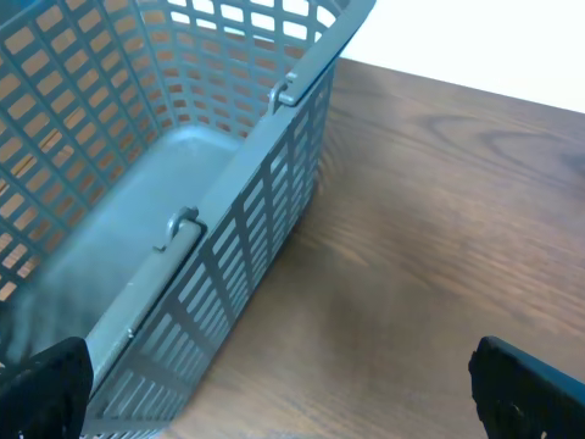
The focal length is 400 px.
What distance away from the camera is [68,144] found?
0.414 metres

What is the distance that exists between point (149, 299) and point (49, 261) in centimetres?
36.6

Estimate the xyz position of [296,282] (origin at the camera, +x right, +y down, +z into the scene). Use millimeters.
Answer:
(4, 73, 464)

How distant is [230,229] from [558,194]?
0.460 metres

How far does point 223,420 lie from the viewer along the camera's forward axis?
388 mm

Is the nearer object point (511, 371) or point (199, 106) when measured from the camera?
point (511, 371)

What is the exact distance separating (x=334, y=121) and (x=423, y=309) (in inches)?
11.87

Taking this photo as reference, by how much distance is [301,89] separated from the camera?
22.3 cm

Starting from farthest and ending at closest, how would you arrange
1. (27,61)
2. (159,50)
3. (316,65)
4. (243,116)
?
(243,116) → (159,50) → (27,61) → (316,65)

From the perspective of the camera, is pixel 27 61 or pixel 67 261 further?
pixel 67 261

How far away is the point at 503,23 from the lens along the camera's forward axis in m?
0.532

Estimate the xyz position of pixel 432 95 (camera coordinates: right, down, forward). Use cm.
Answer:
(21.3, -19.0, 61.4)

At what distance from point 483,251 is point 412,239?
8.1cm

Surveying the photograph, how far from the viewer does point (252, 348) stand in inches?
16.73

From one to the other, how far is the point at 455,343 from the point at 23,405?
423mm

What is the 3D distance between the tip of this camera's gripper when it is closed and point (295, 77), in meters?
0.175

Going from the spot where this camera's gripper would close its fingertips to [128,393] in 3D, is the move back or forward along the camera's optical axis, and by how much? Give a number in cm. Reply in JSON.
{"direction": "forward", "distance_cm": 12.8}

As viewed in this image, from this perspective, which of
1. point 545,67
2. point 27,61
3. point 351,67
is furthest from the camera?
point 351,67

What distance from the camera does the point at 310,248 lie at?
487 millimetres

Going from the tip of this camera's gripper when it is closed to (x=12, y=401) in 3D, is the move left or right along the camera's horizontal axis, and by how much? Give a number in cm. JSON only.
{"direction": "left", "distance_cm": 4.7}

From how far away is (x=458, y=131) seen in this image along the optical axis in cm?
57.4

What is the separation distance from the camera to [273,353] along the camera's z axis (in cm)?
42.1

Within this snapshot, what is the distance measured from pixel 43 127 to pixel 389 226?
397 mm

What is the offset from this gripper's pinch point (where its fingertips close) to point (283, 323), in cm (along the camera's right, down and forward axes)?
(-0.6, 8.1, 34.3)

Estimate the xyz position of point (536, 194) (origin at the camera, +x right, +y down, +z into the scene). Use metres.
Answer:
(0.310, -0.032, 0.512)

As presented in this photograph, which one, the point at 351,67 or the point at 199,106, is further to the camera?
the point at 351,67

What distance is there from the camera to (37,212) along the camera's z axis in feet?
1.355
